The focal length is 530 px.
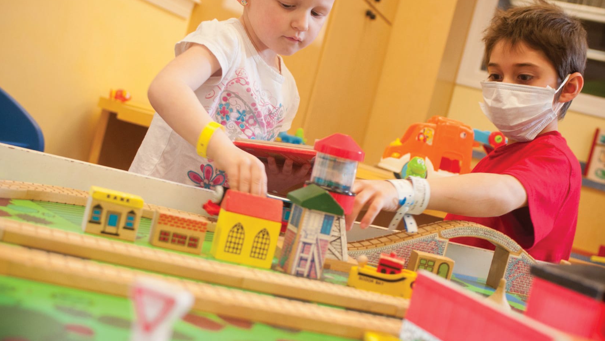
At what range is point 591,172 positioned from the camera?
10.7ft

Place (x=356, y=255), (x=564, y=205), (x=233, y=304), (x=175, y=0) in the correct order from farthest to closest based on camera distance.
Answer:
(x=175, y=0) → (x=564, y=205) → (x=356, y=255) → (x=233, y=304)

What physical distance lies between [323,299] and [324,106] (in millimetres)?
2359

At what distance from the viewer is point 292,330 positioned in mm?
510

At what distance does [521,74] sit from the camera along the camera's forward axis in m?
1.26

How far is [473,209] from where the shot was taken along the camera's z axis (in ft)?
3.31

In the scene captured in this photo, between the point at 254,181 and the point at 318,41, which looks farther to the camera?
the point at 318,41

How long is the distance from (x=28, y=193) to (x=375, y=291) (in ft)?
1.62

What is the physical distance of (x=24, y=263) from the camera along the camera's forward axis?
44 centimetres

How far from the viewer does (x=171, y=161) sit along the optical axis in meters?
1.31

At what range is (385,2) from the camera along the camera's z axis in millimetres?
3261

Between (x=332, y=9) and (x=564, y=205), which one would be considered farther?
(x=332, y=9)

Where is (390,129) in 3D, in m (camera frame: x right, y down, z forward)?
(0.58, -0.27, 3.55)

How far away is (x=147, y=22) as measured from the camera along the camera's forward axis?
7.85 feet

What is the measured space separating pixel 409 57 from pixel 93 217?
3102mm

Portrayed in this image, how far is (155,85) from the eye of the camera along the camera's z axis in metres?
0.96

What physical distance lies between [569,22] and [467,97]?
7.94 ft

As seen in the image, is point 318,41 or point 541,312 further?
point 318,41

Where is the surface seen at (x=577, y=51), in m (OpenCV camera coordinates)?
(0.65, -0.28, 1.26)

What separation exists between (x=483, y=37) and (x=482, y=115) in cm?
227

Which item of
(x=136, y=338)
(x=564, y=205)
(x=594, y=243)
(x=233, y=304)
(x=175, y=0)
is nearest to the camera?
(x=136, y=338)

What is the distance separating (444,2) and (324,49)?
1.10 metres

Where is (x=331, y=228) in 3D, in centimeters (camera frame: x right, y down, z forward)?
(4, 8, 70)
